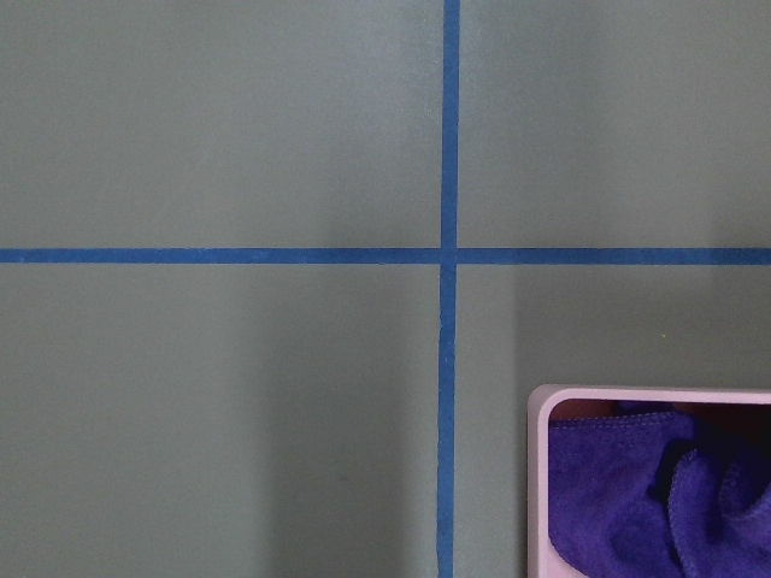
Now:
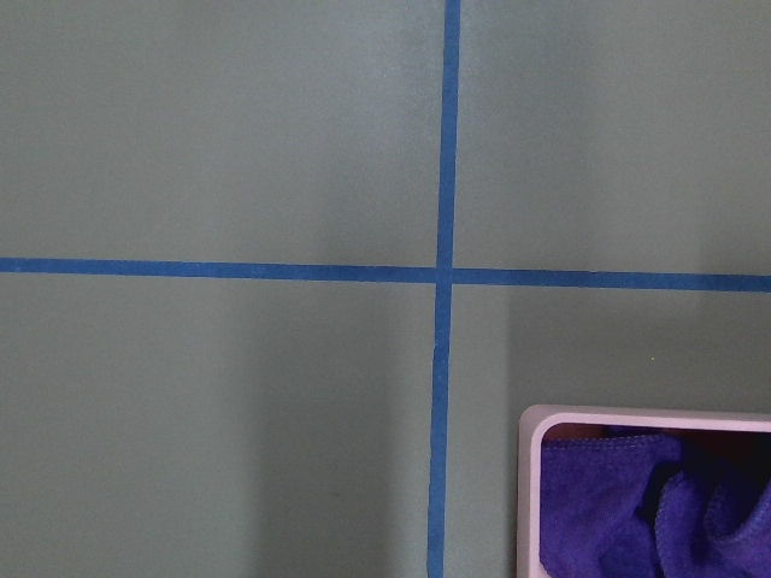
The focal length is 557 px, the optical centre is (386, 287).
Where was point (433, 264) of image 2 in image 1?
[437, 244]
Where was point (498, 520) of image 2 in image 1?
[507, 502]
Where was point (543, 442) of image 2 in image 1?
[551, 420]
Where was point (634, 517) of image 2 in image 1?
[646, 496]
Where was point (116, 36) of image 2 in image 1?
[112, 22]
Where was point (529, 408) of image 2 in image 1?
[537, 388]
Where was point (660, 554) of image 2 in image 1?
[674, 533]
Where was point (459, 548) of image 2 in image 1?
[469, 531]
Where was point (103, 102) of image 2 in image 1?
[101, 90]
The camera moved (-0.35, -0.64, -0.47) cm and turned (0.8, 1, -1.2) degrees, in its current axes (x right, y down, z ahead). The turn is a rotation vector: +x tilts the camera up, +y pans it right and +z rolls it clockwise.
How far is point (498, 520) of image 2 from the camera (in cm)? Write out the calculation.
In image 1: (507, 502)
Lens distortion: small
Without the rotation = (507, 502) rotated by (-0.8, -1, 1.2) degrees = (493, 513)
Parallax in y = 513 − 520 = -7 px, too small to triangulate
Depth ≈ 33.9 cm
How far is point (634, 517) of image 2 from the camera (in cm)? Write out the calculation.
In image 1: (646, 496)
Lens distortion: small
Without the rotation = (646, 496) rotated by (-0.8, -1, 1.2) degrees = (631, 509)
Parallax in y = 509 − 517 = -8 px, too small to triangulate
Depth ≈ 31.0 cm
